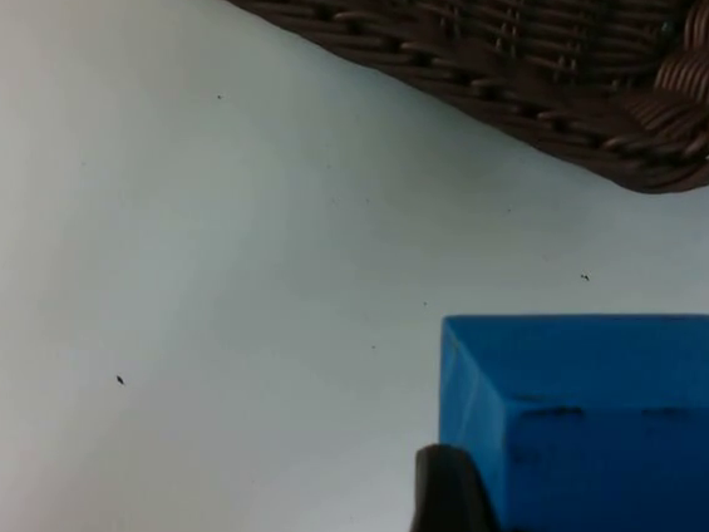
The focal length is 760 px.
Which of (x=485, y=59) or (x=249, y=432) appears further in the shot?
(x=249, y=432)

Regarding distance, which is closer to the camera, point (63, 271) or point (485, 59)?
point (485, 59)

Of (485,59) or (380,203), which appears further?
(380,203)

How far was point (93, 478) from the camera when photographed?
11.54 inches

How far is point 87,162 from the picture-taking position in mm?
304

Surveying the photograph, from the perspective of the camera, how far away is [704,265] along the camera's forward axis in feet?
0.96

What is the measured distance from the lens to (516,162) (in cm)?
29.9

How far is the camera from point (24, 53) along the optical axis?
1.014 ft

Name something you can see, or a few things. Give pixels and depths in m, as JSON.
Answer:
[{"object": "blue cube", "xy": [591, 427], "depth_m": 0.102}]

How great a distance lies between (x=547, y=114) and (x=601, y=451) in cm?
16.0

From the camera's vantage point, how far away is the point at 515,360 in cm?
12.5

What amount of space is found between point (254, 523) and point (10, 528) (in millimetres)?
94

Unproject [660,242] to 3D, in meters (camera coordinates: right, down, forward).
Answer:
(0.115, -0.009, 0.294)

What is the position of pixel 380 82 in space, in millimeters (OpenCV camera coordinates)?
(10, -72, 303)

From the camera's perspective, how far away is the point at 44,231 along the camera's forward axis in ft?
0.99

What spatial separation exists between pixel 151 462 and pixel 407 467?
0.324ft

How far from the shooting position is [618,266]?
0.963 ft

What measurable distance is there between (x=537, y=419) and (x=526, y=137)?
6.33 inches
